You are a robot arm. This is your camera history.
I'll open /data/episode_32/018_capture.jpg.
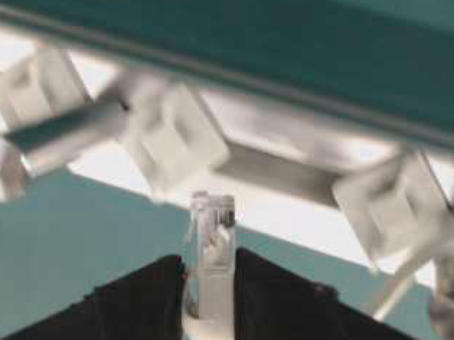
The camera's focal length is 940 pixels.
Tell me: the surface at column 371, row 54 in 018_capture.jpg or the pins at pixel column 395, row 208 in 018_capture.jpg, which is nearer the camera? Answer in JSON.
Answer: {"estimate": "pins at pixel column 395, row 208 in 018_capture.jpg"}
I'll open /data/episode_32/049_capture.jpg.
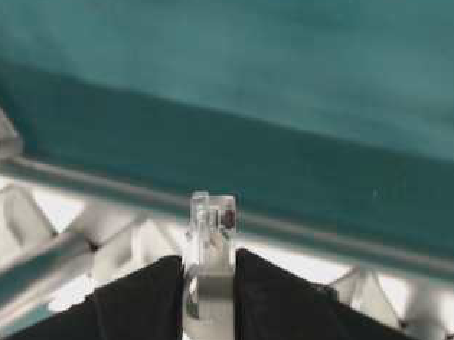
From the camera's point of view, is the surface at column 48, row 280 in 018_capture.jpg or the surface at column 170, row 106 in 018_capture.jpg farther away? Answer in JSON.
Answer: {"estimate": "surface at column 48, row 280 in 018_capture.jpg"}
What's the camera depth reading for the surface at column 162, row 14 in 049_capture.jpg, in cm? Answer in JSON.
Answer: {"estimate_cm": 23.9}
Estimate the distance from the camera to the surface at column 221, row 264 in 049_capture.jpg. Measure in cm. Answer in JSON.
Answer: {"estimate_cm": 15.3}
